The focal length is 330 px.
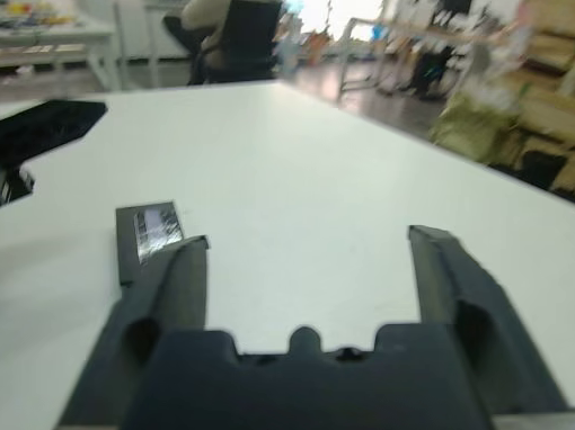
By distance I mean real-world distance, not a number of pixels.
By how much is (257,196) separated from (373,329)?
9.37 inches

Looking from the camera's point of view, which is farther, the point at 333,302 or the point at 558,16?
the point at 558,16

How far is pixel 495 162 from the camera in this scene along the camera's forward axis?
7.547 feet

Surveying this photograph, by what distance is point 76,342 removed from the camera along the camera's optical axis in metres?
0.239

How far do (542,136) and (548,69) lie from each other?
1.806 feet

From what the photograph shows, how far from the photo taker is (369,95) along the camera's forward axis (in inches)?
157.25

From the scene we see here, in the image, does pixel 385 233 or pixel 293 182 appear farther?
pixel 293 182

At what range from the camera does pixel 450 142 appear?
7.625ft

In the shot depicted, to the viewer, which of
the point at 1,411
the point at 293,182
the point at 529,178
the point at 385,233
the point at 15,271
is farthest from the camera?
the point at 529,178

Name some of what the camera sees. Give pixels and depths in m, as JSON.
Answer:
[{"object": "lid", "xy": [151, 234], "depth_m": 0.312}]

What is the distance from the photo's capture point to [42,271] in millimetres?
299

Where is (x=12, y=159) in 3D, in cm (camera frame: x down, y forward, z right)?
(-4.0, 26.4, -20.0)

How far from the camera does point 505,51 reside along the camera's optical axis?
8.087 feet

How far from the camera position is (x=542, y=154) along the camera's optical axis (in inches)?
82.17

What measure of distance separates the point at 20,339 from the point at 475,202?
0.525m

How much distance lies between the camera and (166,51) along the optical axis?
3.862 m

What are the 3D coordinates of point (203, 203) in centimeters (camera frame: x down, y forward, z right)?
(-1.3, 41.4, -10.0)

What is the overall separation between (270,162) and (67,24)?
127.2 cm
